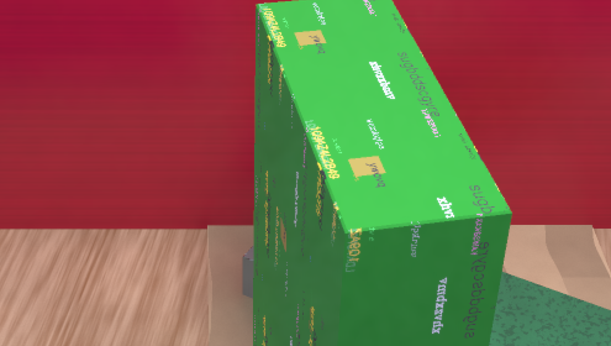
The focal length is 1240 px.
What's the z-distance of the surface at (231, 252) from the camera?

Estimated at 72.6 centimeters.

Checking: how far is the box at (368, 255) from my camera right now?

Looks like 42.4 centimeters.

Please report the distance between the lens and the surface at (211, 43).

Looks like 66.9 centimeters.

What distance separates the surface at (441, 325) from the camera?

Approximately 45.3 centimeters.

